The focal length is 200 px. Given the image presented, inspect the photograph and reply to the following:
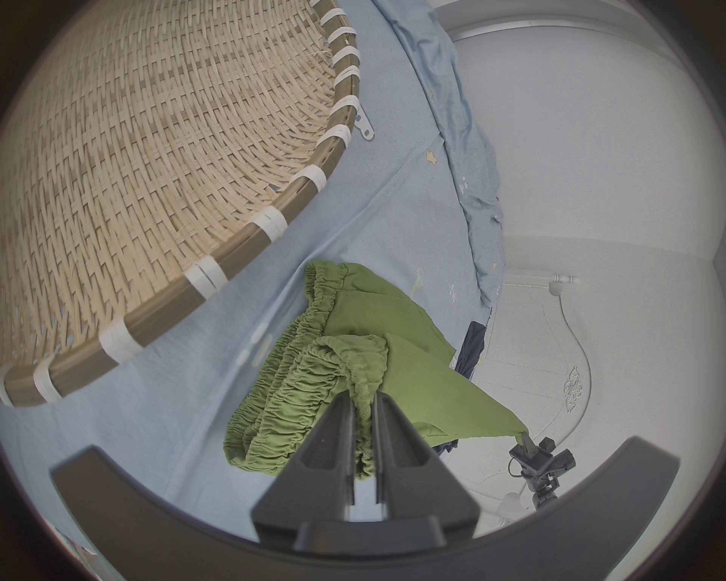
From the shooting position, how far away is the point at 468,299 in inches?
23.57

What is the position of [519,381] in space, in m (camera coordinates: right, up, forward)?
(0.802, -0.464, 0.784)

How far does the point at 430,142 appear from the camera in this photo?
0.308m

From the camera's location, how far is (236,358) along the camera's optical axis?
4.50 inches

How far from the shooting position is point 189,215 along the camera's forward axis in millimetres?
73

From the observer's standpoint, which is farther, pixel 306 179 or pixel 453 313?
pixel 453 313

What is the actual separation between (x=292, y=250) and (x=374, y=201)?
11.5cm

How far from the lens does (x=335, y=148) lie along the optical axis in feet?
0.230

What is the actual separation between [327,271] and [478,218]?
543 millimetres

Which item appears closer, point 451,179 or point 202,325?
point 202,325

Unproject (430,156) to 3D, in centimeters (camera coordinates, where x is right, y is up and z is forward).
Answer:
(12.7, 25.2, 31.2)

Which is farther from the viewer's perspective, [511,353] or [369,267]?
[511,353]

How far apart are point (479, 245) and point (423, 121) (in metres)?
0.421

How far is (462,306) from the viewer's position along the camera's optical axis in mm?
542

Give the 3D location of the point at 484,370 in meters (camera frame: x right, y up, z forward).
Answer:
(0.664, -0.437, 0.922)

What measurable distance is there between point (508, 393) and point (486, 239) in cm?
79.4

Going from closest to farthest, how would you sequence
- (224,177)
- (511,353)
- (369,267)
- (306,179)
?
(306,179)
(224,177)
(369,267)
(511,353)

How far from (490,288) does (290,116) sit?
86.7 cm

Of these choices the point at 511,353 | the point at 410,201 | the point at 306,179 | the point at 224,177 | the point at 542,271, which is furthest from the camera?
the point at 542,271

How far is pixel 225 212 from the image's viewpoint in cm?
8.1

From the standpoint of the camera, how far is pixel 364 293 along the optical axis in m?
0.177

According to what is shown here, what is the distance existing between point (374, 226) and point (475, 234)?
1.555 feet

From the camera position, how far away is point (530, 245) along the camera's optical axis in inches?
50.71
